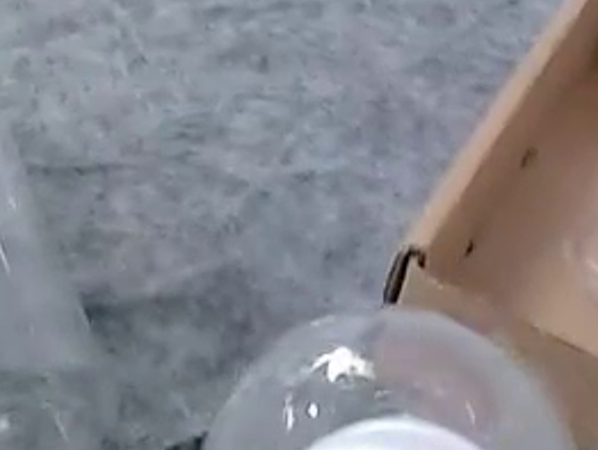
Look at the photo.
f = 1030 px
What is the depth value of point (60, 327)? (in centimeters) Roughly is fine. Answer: Roughly 23 centimeters from the viewpoint.
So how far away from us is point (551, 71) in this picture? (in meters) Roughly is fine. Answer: Estimated at 0.25 meters.
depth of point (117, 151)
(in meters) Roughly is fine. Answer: Somewhere near 0.27 meters.
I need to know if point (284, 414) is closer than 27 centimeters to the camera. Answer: yes
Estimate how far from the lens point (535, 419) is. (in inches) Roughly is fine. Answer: The camera is 5 inches from point (535, 419).
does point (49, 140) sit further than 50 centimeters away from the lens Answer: no
